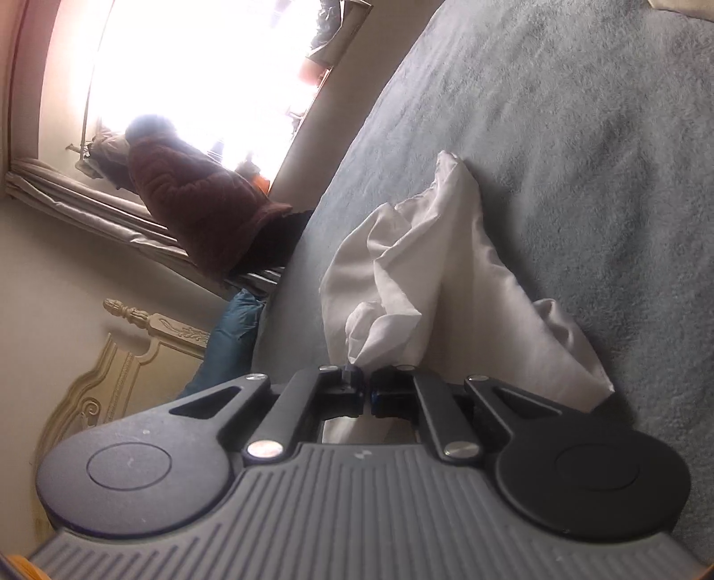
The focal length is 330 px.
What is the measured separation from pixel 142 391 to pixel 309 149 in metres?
1.394

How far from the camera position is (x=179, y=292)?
1.713 m

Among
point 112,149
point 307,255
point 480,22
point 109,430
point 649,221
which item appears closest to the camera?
point 109,430

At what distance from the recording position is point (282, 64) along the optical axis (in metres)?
1.796

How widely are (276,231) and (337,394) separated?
3.503 feet

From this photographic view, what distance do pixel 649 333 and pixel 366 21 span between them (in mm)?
1471

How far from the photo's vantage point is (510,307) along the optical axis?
156 millimetres

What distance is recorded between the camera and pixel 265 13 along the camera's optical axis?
60.42 inches

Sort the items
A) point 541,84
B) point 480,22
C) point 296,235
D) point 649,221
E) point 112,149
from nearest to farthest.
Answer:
1. point 649,221
2. point 541,84
3. point 480,22
4. point 296,235
5. point 112,149

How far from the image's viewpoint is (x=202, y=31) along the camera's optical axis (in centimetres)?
154.8

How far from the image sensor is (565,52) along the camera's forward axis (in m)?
0.171

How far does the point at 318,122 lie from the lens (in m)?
1.418

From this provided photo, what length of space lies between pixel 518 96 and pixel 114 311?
1.858m

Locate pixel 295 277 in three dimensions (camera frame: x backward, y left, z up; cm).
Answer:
(-81.8, 17.1, 0.9)

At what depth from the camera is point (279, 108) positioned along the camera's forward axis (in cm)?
200.1

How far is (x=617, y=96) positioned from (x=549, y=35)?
0.119 m

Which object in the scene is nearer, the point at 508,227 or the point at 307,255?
the point at 508,227

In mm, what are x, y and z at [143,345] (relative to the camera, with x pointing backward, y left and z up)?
(-1421, 1130, -330)

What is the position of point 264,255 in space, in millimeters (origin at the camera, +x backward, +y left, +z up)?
(-1113, 342, 88)

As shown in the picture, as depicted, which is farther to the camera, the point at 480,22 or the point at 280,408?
the point at 480,22

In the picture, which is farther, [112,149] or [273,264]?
[112,149]

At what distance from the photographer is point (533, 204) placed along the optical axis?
177 mm

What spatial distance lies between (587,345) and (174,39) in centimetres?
260.7
